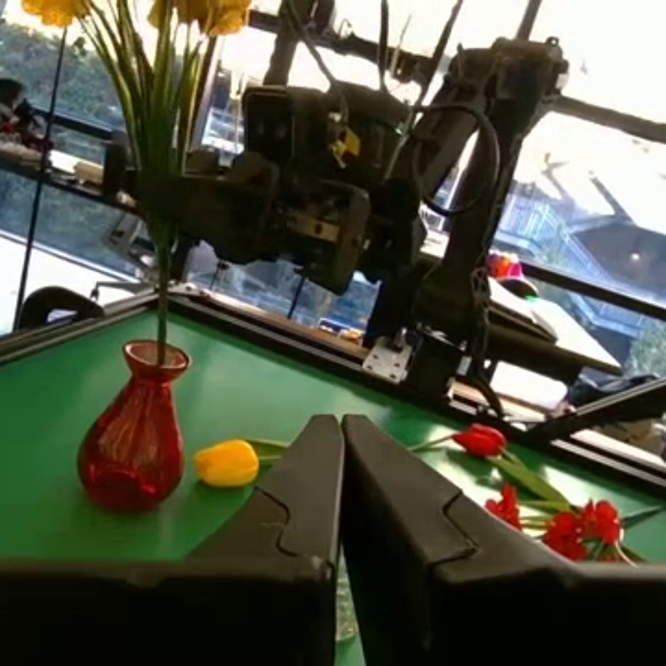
The distance from the camera to the yellow tulip at column 226, row 461 comes out to 429 millimeters.
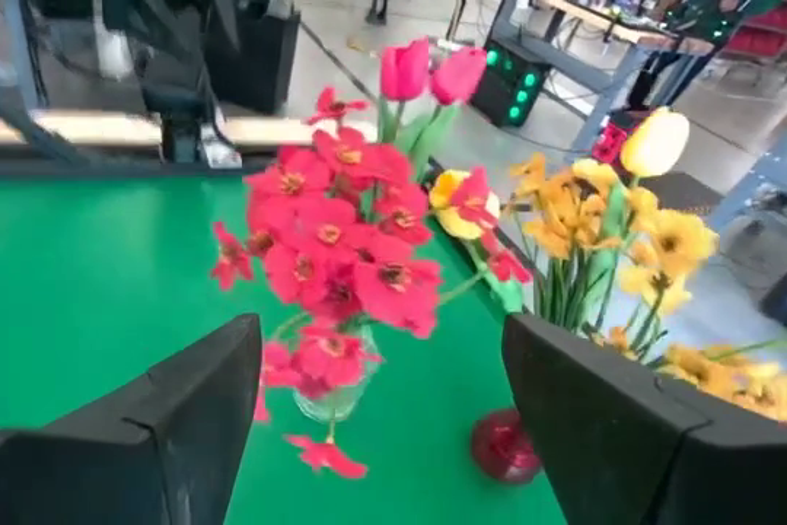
The distance from the camera to the yellow tulip at column 653, row 146 comes out to 307 millimeters.
